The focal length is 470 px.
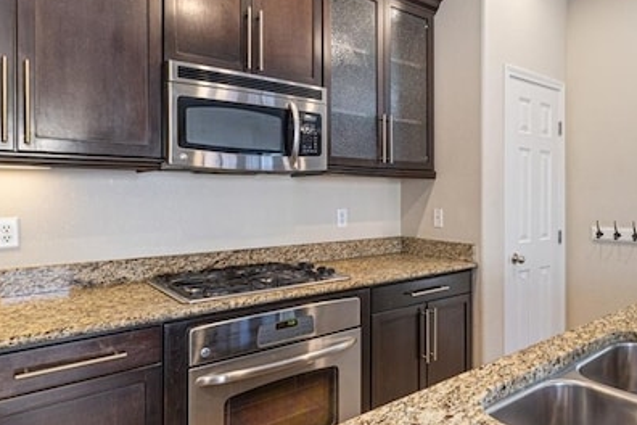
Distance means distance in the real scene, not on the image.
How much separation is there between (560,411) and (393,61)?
2152 millimetres

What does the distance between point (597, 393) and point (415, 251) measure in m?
2.02

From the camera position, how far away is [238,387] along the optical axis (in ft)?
5.85

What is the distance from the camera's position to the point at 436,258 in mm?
2804

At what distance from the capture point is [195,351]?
1.68 meters

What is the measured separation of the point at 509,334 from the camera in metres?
2.68

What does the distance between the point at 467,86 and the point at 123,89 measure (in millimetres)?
1796

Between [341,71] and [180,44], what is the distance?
84cm

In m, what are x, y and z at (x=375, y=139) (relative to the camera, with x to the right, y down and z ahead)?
(0.33, -0.41, 2.60)

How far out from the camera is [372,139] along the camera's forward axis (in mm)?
2587

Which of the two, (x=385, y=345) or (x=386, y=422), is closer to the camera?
(x=386, y=422)

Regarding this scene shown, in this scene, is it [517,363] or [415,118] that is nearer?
[517,363]

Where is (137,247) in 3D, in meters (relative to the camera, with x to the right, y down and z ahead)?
(-0.80, 0.16, 2.21)

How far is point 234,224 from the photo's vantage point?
8.13ft

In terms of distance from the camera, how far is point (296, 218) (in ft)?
8.83

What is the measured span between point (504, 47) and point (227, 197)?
1799mm

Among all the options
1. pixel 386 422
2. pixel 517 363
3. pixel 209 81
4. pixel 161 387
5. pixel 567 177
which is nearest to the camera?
pixel 386 422

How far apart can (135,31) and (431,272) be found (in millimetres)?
1699

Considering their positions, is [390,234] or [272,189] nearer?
[272,189]

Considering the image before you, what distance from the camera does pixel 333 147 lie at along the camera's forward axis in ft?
8.01

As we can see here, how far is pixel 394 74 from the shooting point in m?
2.70

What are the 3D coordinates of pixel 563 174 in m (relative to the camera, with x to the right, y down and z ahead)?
(1.69, -0.26, 3.06)

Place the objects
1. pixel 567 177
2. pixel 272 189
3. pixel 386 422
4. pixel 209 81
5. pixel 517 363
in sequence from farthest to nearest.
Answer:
pixel 567 177 → pixel 272 189 → pixel 209 81 → pixel 517 363 → pixel 386 422
